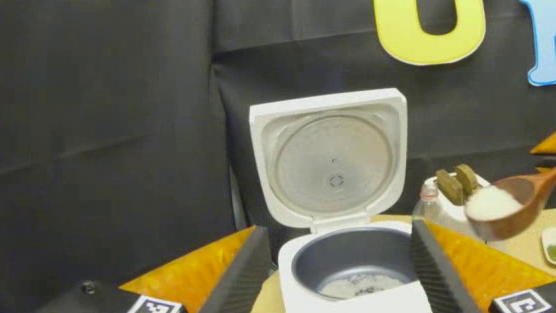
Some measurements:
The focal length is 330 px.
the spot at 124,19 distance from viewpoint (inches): 28.3
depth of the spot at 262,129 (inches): 19.1
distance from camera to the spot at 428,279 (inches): 4.5
